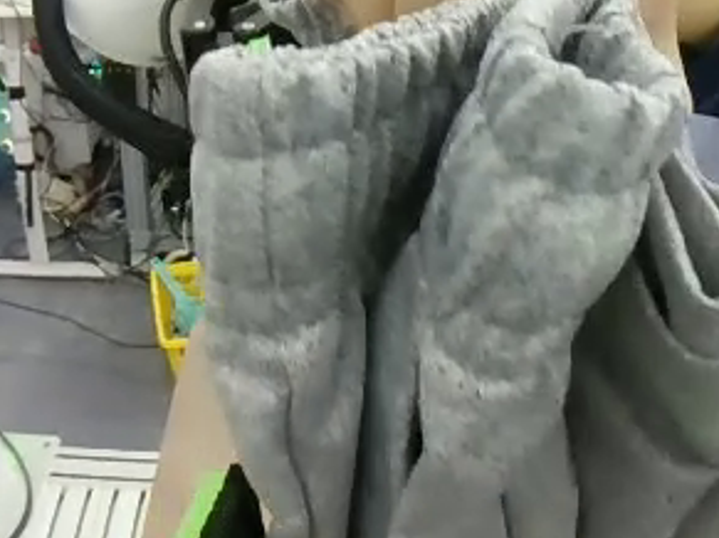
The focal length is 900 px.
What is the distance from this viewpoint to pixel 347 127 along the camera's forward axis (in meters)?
0.103

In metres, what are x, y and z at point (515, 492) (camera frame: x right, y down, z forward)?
(0.019, 0.029, 0.111)

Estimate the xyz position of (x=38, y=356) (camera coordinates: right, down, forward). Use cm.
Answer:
(-88.3, 23.9, 234.5)

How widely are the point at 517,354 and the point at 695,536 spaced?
50mm

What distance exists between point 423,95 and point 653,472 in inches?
2.35

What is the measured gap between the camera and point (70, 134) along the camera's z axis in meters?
2.751

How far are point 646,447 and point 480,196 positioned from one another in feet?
0.150

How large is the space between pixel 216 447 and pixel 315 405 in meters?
0.682

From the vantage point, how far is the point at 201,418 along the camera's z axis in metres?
0.801

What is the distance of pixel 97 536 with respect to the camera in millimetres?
841

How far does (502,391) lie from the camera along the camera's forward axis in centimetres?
10.2

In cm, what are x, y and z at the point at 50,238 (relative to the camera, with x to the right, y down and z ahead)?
(-100.3, -9.2, 279.1)

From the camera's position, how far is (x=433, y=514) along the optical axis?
0.109 m

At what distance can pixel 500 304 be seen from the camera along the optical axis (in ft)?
0.320

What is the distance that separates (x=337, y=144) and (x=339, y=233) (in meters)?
0.011

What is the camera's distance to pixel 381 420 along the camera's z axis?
11.6 cm

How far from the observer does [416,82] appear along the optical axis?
107 millimetres
